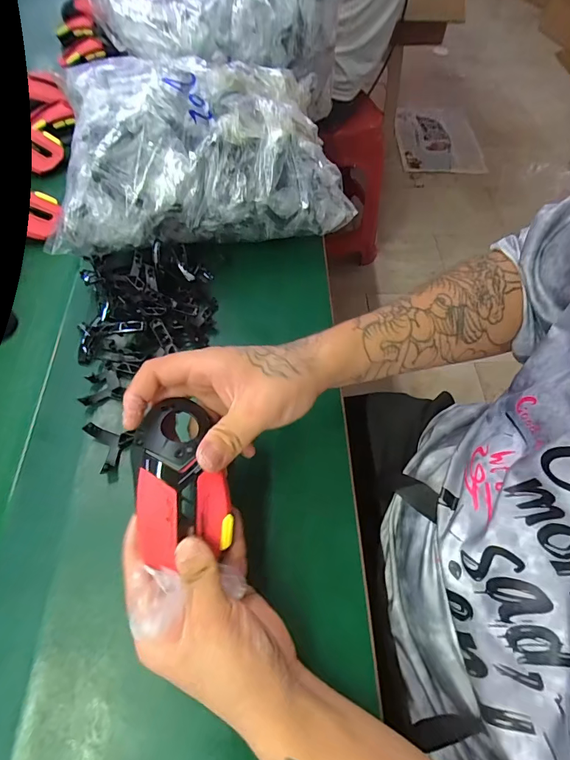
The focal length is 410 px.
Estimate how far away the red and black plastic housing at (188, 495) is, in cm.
28.8
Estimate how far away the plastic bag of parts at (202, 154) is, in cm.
46.6
